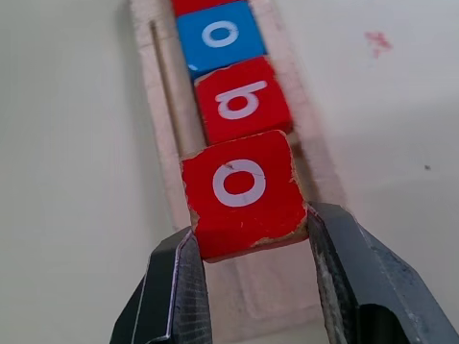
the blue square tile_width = 3.1 centimetres
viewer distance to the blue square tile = 14.9 centimetres
